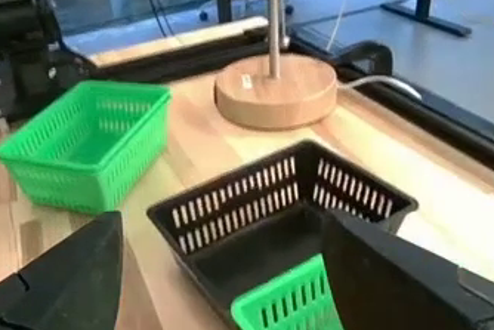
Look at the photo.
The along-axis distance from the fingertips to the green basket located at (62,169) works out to 27 centimetres.
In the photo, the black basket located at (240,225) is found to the right of the gripper.
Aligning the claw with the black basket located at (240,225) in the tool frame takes 4 centimetres right and 14 centimetres down.
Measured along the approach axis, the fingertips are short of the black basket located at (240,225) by 25 centimetres.
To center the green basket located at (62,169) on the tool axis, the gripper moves 11 centimetres left and 10 centimetres down.
